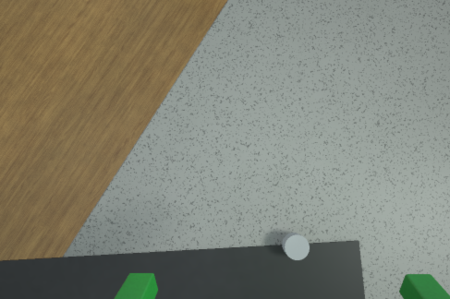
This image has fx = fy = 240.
**Which way is the cap from the fingertips, left or right, and how far?**
Right by 1.2 in

**how to center the jaws on the spot at (260, 137)? left or right, up or down, how much**
Left by 0.0 in, then up by 0.3 in

**Find how much the spot at (159, 119) is above or below the end effector axis, per the wrist camera.**
Up by 0.9 in

**side-to-side offset of the spot at (159, 119) from fingertips**
Left by 4.1 in

